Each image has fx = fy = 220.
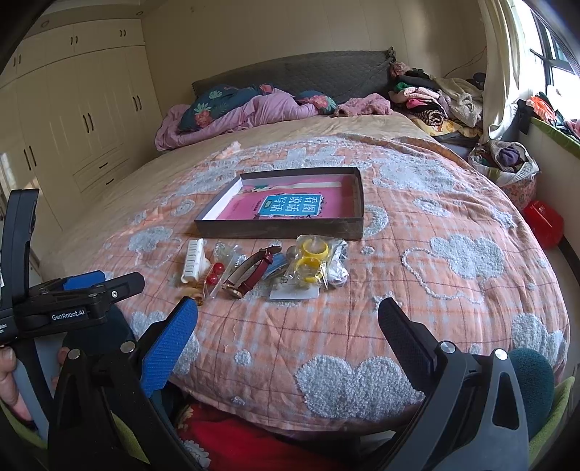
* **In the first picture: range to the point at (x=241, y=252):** 36.7 cm
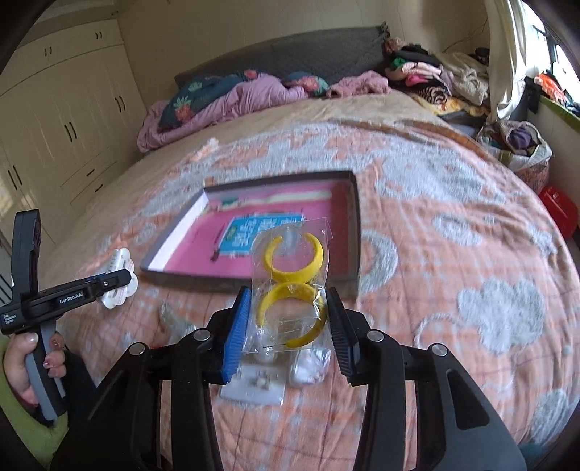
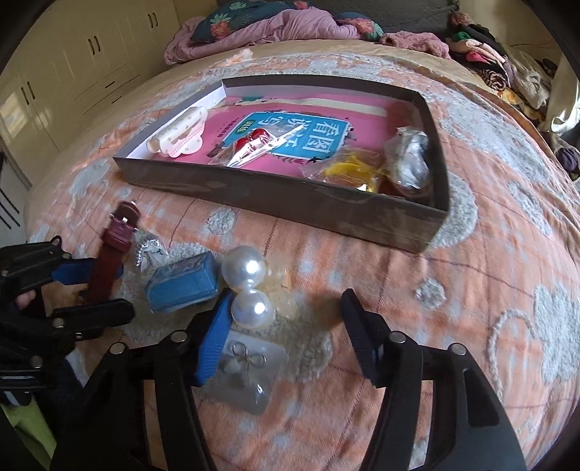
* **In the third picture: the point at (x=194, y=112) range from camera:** 20.1 cm
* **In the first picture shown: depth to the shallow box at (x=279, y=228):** 36.0 cm
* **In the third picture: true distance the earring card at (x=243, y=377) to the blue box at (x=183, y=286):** 5.6 cm
